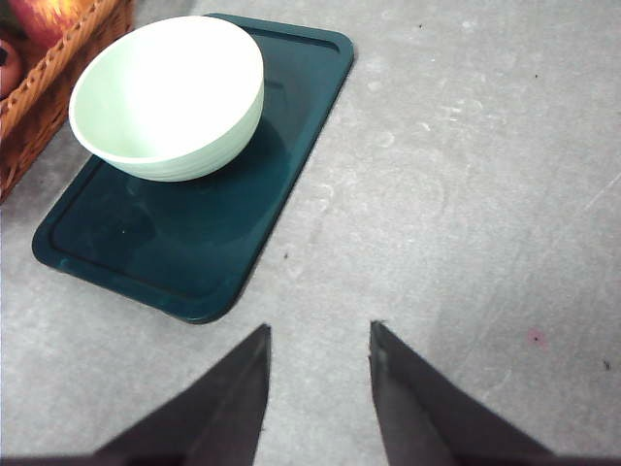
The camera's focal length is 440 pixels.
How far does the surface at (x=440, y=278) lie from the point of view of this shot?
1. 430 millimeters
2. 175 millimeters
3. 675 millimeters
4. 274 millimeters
4
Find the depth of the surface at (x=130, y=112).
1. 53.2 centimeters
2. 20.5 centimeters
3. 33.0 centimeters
3
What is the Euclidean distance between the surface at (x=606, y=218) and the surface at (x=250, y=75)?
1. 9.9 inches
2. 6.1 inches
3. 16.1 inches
1
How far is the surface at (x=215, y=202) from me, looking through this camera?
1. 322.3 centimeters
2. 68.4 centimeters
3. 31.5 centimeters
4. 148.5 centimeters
3
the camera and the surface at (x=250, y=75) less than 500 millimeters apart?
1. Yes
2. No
1
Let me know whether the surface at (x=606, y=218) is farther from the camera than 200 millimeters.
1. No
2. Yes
2
